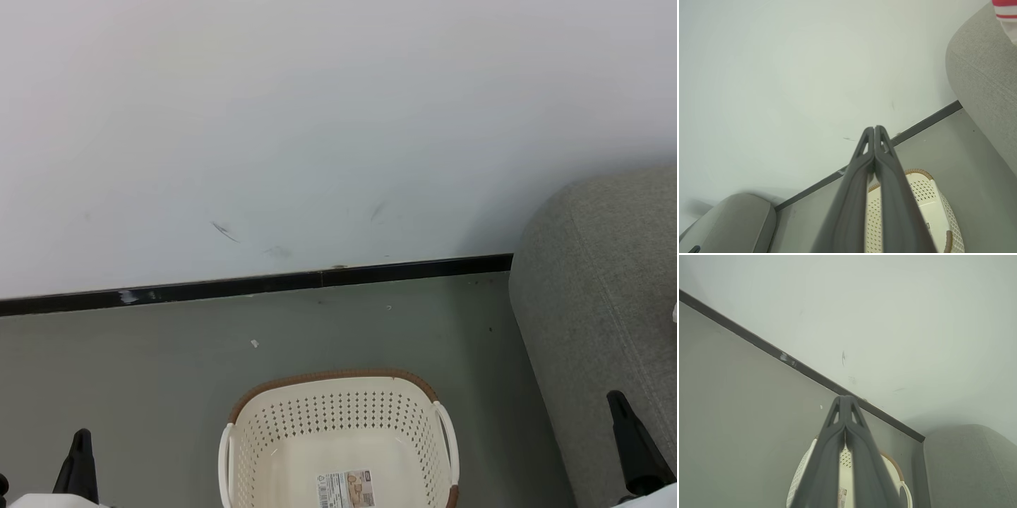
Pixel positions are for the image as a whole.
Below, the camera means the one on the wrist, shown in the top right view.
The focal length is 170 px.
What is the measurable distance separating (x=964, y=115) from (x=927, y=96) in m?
0.16

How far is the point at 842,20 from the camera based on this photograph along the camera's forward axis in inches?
18.80

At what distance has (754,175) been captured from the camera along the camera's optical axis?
1.02 meters

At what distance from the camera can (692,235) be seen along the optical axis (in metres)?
0.97

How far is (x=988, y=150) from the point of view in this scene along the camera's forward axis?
1.539 ft

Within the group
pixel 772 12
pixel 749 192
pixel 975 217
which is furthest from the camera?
pixel 749 192

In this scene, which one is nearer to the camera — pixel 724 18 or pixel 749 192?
pixel 724 18

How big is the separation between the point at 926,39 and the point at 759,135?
748 millimetres

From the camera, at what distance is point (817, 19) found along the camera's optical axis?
48.3cm

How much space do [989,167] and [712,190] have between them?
1.48m

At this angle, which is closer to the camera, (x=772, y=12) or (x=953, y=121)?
(x=772, y=12)

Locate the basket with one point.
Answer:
(932,197)

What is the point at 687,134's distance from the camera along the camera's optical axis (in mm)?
838

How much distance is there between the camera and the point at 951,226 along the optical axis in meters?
0.34

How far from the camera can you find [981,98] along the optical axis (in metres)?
0.26

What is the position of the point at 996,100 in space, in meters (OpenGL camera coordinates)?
(0.206, 0.036, -0.220)

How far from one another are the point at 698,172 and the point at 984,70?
4.503ft

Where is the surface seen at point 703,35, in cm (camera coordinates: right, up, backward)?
(-41.8, 26.6, -53.1)
